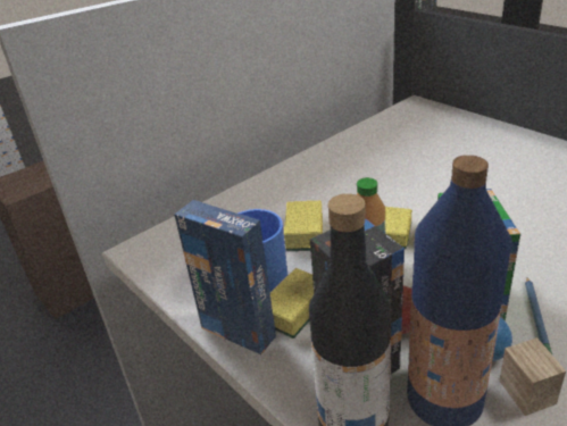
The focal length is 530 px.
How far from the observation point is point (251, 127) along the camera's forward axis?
1129 millimetres

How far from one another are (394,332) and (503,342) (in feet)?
0.43

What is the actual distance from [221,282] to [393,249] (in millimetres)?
224

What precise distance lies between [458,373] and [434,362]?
2.5cm

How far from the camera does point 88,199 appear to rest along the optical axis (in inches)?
37.37

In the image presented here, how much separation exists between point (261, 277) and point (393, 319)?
16.3 cm

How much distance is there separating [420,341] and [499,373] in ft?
0.55

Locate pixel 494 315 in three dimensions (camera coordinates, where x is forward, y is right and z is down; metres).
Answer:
(0.497, 0.200, 0.097)

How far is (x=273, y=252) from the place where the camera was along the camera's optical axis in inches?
29.16

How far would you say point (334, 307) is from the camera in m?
0.46

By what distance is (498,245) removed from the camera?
45.4 cm

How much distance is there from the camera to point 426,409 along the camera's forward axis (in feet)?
1.91

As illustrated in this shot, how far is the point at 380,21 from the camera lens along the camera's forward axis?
126.5 cm

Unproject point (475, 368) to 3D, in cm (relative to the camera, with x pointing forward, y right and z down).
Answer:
(52.9, 19.2, 15.6)

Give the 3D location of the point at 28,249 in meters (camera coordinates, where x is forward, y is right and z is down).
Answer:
(1.921, -0.868, 0.122)

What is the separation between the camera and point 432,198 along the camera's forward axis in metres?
0.95

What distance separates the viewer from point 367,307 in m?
0.46
